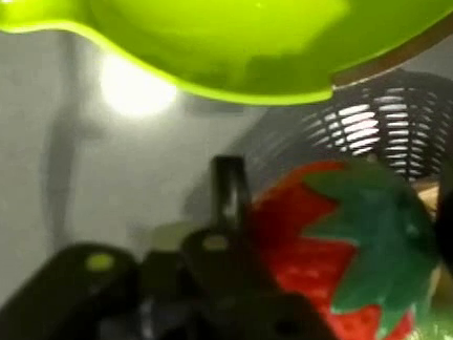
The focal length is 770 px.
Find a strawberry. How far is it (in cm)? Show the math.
Pixel: (342, 229)
Edges: (286, 177), (422, 313)
Apparent size = √((422 - 286)² + (313 - 177)²) = 192 px
True size ≈ 3.9 cm
Depth = focal length · true size / apparent size = 770 · 3.9 / 192 = 15.6 cm
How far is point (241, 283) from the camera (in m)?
0.113
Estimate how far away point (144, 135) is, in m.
0.353
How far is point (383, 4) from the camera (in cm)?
28.9
